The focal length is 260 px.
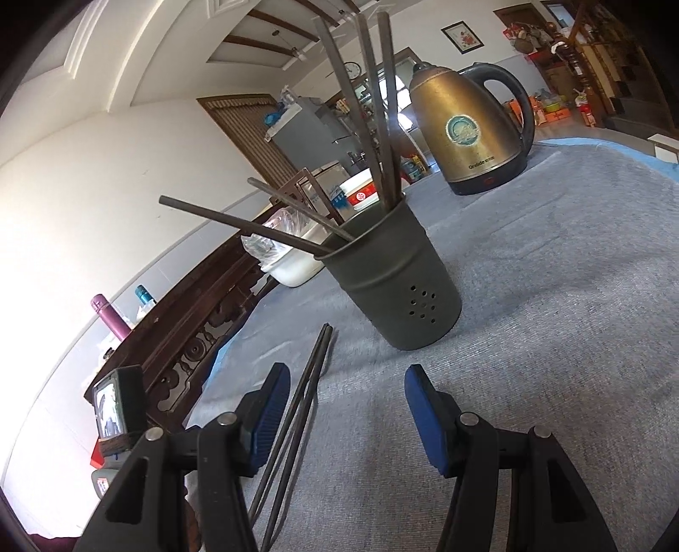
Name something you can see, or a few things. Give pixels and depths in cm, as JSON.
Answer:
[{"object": "brass electric kettle", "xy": [471, 136], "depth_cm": 28.6}, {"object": "dark grey metal utensil holder", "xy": [395, 293], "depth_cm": 16.7}]

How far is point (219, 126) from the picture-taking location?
2064 mm

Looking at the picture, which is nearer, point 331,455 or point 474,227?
point 331,455

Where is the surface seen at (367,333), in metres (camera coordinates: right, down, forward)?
(0.023, 0.033, 0.255)

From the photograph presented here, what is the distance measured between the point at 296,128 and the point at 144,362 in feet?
9.431

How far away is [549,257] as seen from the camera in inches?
6.27

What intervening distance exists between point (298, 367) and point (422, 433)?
0.218m

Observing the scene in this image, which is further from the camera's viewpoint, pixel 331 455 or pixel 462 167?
pixel 462 167

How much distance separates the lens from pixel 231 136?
7.078 feet

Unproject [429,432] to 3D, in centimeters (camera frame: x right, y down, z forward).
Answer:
(3.0, 4.7, 8.0)

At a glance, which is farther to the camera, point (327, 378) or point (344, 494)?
point (327, 378)

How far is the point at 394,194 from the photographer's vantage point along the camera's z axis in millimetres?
149

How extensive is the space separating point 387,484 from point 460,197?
15.97 inches

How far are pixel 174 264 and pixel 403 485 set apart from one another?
5.834 ft

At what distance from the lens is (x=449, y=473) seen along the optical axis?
0.062 m

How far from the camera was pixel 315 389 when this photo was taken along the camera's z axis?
231 millimetres

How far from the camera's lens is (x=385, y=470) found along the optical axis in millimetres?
128

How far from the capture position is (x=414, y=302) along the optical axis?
0.559 feet
